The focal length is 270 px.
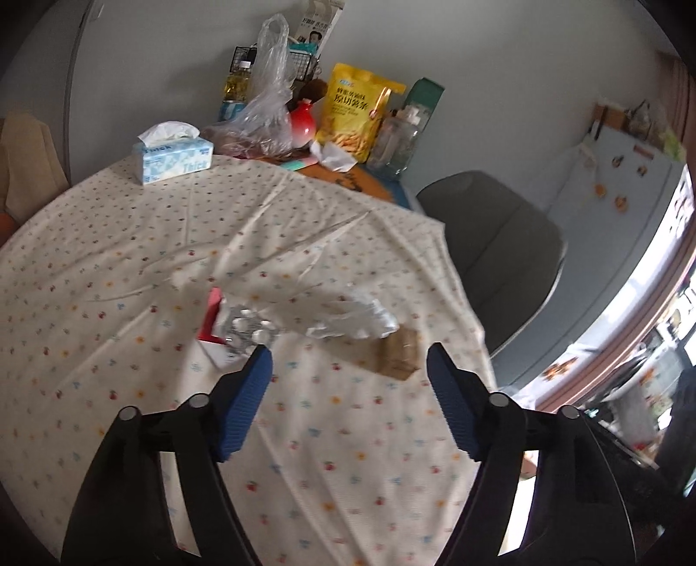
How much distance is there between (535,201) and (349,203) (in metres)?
0.969

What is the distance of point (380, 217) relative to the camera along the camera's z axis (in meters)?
0.477

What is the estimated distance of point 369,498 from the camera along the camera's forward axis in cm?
14.0

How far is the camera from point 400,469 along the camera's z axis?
165 mm

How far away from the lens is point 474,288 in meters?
0.680

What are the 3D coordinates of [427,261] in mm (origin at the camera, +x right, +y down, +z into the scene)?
(131, -28, 423)

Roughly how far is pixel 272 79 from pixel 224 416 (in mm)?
654

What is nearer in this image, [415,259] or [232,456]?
[232,456]

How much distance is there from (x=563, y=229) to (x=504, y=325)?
691 millimetres

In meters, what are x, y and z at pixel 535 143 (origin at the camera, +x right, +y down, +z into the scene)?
(0.764, -0.553, 0.787)

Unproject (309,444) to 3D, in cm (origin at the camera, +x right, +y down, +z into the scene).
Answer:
(-2.7, 11.7, 16.2)

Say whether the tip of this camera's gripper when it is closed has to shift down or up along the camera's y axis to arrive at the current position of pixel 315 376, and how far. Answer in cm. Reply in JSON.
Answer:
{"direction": "down", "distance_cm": 4.5}

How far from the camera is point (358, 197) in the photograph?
0.516 meters

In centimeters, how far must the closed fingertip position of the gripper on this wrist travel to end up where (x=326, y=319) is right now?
10.1

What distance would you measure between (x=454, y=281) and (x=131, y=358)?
437 millimetres

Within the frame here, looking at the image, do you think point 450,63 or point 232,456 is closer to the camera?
point 232,456

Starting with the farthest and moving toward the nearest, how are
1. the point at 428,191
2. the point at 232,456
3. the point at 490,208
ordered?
the point at 428,191 → the point at 490,208 → the point at 232,456

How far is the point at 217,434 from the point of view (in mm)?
60

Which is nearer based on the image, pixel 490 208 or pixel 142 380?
pixel 142 380

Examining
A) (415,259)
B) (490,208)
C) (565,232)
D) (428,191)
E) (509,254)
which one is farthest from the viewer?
(565,232)

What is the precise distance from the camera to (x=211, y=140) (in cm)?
46.3

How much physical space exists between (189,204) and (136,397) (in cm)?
28.1

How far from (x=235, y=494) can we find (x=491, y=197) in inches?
32.19

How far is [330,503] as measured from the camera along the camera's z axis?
13.1 cm

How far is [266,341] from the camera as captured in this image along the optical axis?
0.605 feet

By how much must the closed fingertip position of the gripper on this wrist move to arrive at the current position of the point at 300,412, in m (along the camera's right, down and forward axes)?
(-0.035, 0.064, 0.049)

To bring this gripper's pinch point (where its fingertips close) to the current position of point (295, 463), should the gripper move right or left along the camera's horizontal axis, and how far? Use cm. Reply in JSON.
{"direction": "left", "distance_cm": 3.5}
